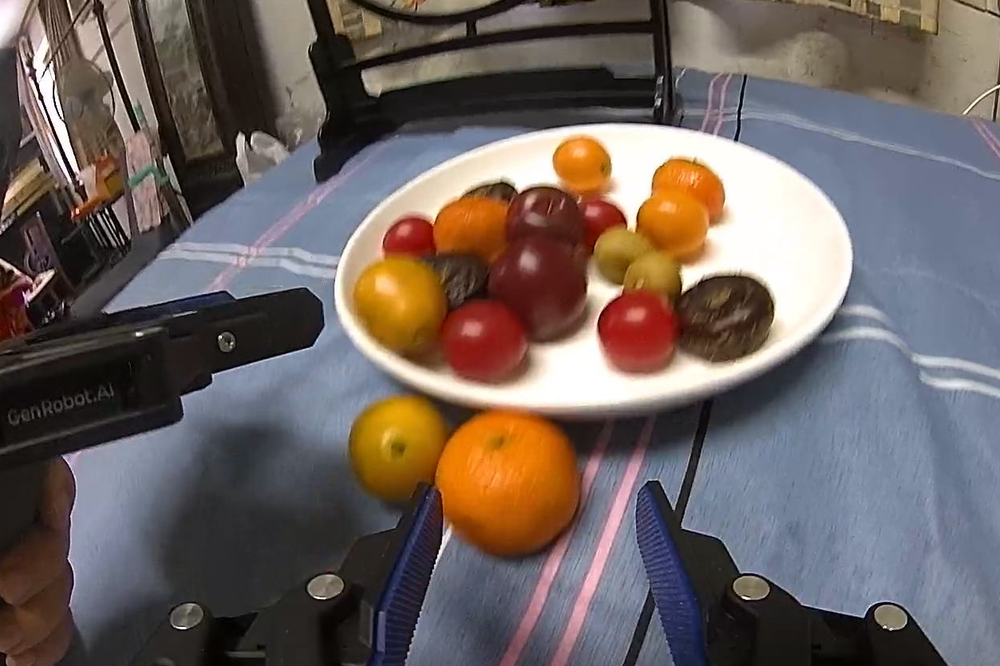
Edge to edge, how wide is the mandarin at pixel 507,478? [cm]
Maybe 4.5 cm.
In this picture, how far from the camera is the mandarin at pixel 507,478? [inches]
It's 5.5 in away.
